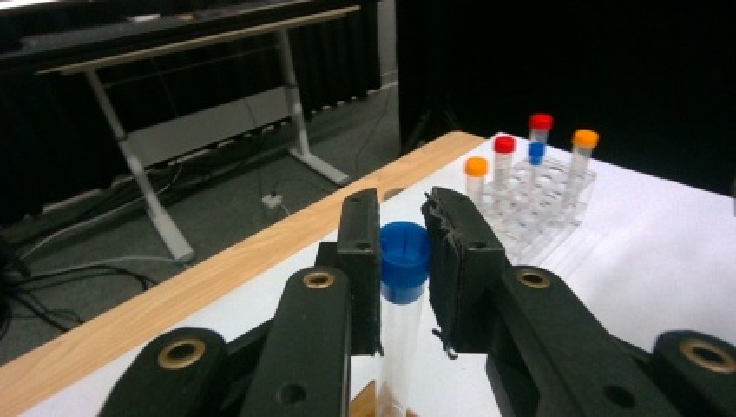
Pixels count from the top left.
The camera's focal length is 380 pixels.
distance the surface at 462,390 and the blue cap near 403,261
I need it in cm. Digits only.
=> 26.0
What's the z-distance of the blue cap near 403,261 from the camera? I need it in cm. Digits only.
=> 8.7
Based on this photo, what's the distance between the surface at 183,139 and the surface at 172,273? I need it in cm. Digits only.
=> 58.4
